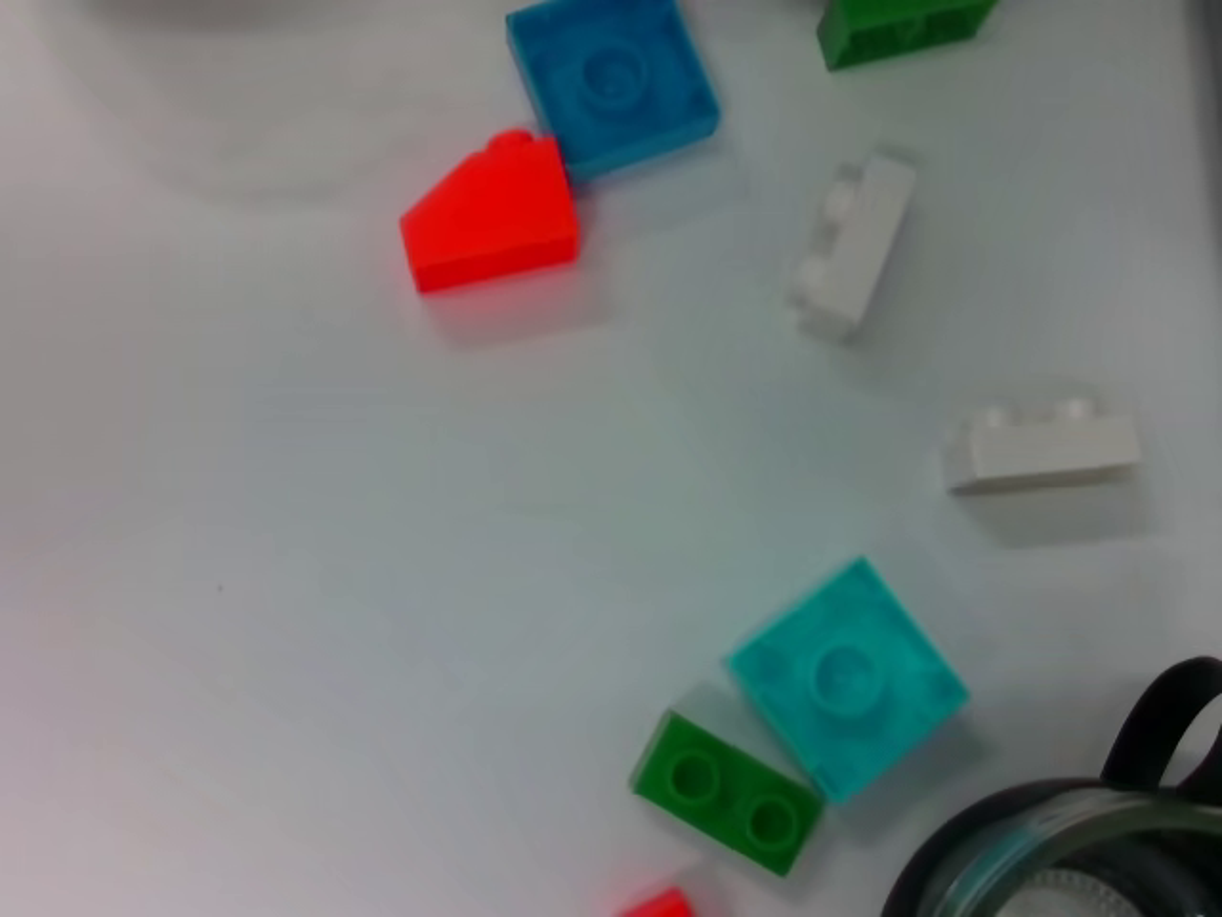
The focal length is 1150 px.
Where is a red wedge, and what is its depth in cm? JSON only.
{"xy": [489, 216], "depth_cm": 21.9}
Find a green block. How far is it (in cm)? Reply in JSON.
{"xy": [728, 791], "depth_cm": 20.7}
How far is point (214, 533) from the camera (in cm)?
21.5
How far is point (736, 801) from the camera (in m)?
0.207
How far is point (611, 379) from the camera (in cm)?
22.6
